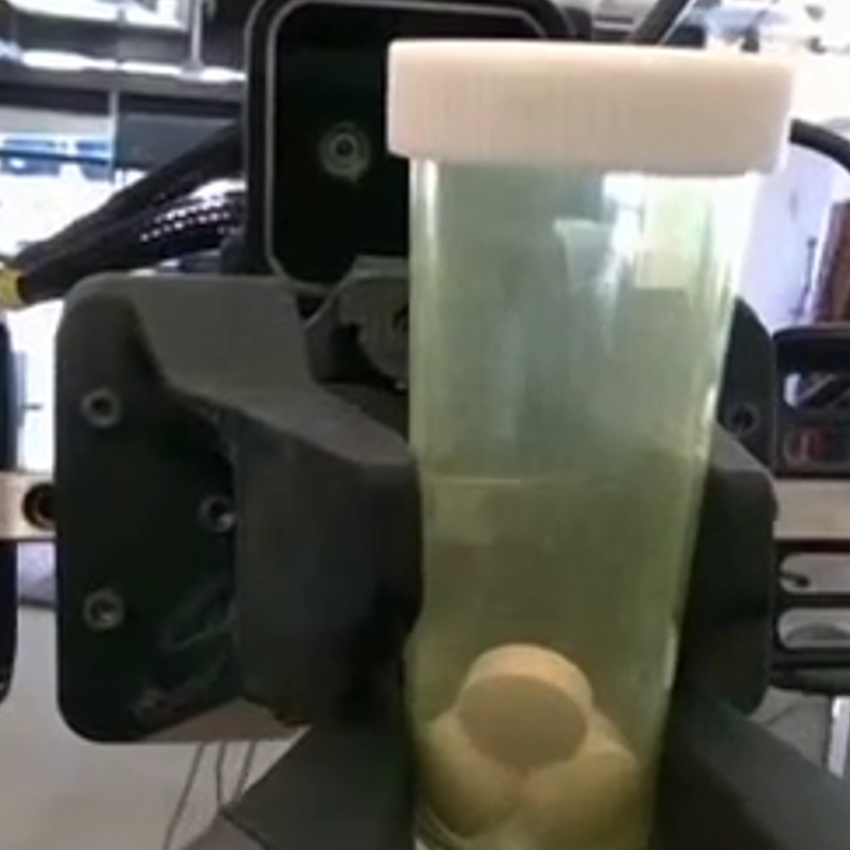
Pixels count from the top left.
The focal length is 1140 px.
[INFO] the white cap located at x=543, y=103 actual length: 2.7 centimetres
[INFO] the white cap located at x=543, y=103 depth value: 7.3 centimetres
